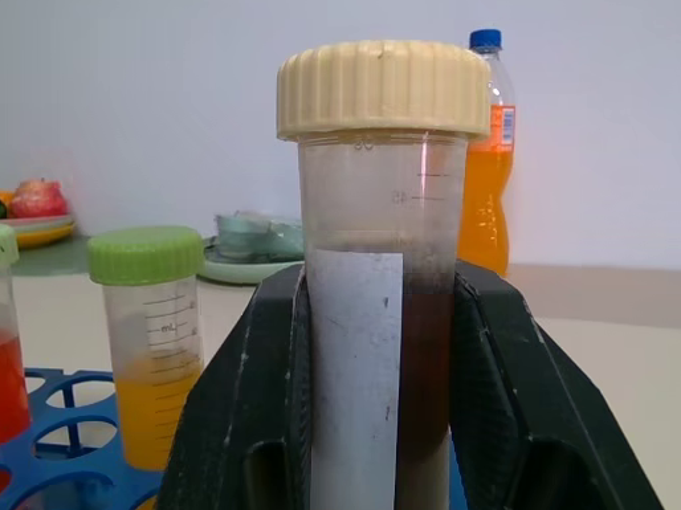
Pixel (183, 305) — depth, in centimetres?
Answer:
15.7
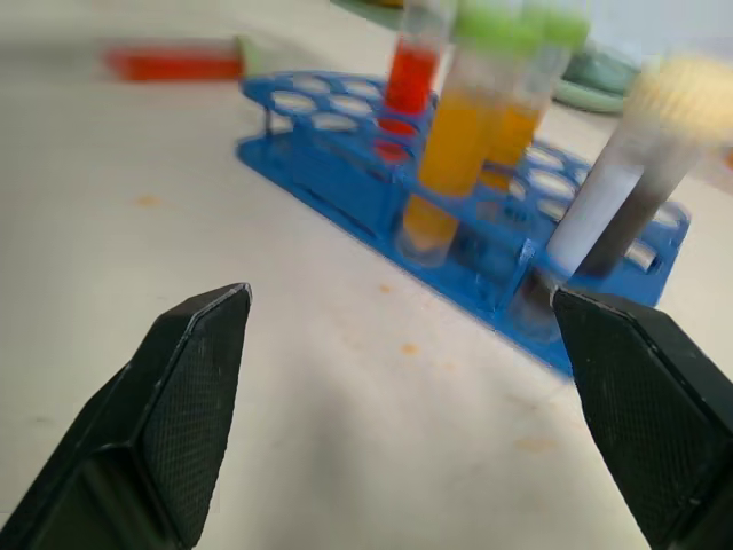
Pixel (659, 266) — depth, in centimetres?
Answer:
20.4
